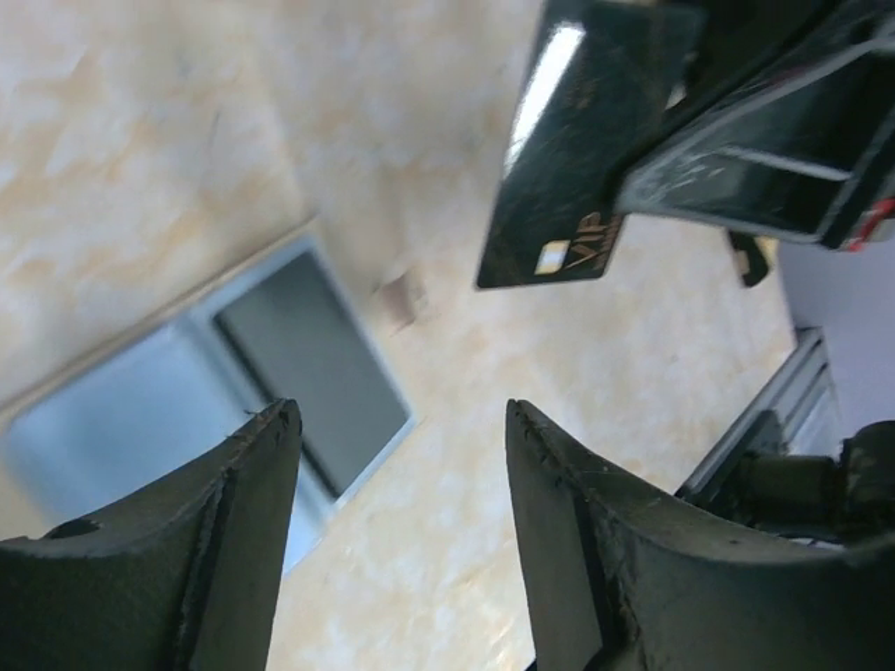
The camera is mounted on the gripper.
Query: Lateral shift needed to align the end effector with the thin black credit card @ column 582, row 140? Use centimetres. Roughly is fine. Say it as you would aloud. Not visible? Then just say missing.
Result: five centimetres to the right
